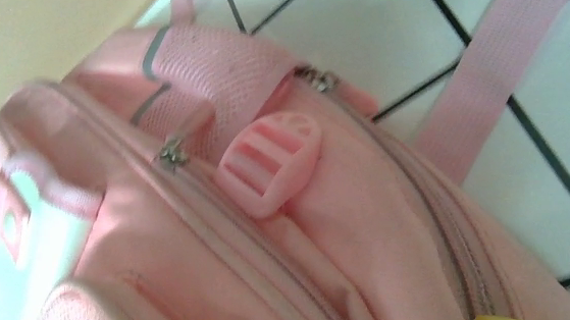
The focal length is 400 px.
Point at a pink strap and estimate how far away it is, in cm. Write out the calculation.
Pixel: (484, 66)
Edges: (476, 28), (529, 62)
Apparent span = sqrt((529 - 476)**2 + (62 - 28)**2) = 63 px
Physical span ~ 2.8 cm
Distance from the camera = focal length * physical span / apparent span = 400 * 2.8 / 63 = 17.8 cm
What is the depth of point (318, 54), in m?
0.226
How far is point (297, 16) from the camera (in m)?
0.239
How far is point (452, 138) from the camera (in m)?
0.178
